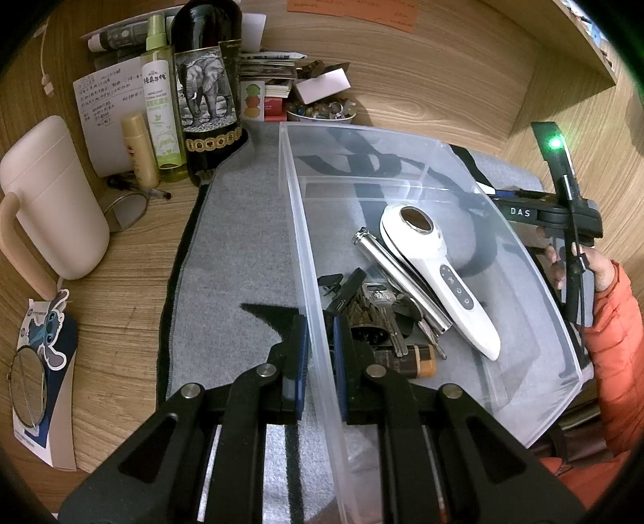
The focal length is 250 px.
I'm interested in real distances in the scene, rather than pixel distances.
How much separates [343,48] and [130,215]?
1.278 ft

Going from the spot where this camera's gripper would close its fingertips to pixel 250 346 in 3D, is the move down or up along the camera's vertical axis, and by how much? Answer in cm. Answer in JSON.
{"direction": "down", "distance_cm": 2.0}

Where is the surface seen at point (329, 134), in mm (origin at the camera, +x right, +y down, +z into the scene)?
(7, -109, 195)

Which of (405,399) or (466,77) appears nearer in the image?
(405,399)

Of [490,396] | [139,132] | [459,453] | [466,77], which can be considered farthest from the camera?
[466,77]

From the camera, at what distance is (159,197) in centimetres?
24.0

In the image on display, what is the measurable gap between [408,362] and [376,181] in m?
0.183

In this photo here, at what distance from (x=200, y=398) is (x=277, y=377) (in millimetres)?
27

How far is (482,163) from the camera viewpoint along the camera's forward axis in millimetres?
373

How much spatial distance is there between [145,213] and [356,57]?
1.268 ft

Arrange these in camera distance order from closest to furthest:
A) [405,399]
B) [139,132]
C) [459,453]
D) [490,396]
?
1. [459,453]
2. [405,399]
3. [490,396]
4. [139,132]

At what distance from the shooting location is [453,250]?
227 millimetres

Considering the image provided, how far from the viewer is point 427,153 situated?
222 mm

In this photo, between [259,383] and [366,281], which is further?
[366,281]

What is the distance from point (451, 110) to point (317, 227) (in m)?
0.416

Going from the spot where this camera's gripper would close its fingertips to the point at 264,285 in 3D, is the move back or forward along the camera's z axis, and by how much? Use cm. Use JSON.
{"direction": "forward", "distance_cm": 4.6}

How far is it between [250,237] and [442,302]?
0.531 feet

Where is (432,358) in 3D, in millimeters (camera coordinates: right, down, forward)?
(73, 64, 143)

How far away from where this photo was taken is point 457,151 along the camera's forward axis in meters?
0.381

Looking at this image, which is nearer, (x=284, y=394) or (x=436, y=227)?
(x=284, y=394)

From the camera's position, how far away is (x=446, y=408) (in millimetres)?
57

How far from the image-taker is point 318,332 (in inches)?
3.52

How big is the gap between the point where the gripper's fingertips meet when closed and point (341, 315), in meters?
0.022

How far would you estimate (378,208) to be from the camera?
0.806 feet

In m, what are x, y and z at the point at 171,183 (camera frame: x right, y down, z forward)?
(-0.187, -0.096, 0.256)

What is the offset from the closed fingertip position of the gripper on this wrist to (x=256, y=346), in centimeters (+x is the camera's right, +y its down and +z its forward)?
(-4.2, 2.1, 2.0)

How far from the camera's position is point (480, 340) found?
0.150m
